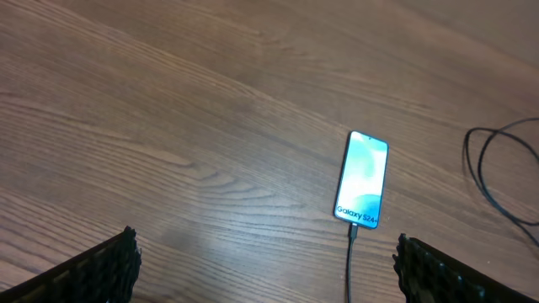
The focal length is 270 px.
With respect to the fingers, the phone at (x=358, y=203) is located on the right.
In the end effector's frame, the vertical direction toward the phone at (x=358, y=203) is down.
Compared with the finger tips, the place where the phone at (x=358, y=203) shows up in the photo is higher.
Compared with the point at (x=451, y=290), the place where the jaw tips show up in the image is higher.
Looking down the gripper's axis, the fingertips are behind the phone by 28.9 cm.
